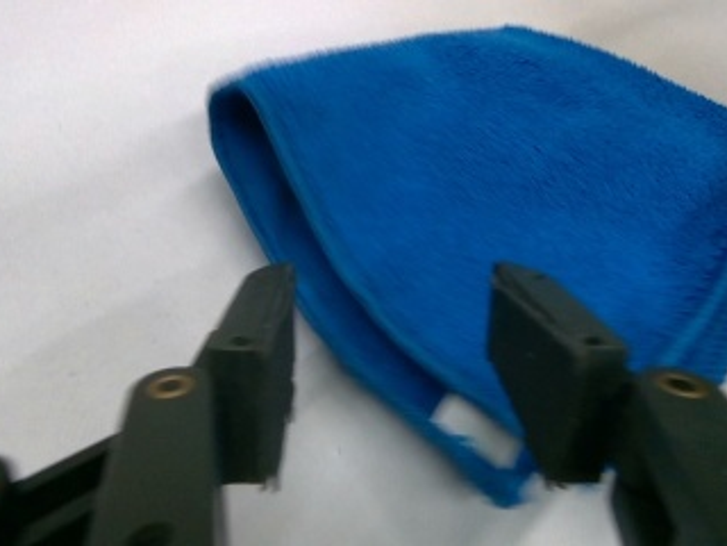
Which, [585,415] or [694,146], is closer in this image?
[585,415]

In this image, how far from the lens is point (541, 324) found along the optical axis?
0.259 feet

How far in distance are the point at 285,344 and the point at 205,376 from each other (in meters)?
0.017

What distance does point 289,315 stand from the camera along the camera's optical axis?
85mm

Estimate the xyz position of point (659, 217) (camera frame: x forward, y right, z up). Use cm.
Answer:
(18.4, 10.8, 2.0)

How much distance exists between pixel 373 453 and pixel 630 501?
7.8 centimetres

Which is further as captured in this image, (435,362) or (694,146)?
(694,146)

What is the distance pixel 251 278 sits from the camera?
0.092 metres

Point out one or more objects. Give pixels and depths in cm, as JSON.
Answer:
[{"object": "cloth", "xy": [544, 171], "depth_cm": 18.2}]

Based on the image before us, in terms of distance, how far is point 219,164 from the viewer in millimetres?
159

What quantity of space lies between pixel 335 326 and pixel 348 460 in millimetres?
36

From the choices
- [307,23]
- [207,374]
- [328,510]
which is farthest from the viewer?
[307,23]

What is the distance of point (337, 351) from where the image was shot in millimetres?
131

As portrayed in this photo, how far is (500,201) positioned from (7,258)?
0.155 metres

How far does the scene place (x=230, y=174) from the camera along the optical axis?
0.158 metres

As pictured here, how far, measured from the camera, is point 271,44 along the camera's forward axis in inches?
7.98

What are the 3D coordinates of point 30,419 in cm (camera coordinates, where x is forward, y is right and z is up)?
(11.9, -8.3, -3.7)

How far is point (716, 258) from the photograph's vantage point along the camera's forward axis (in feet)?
0.577
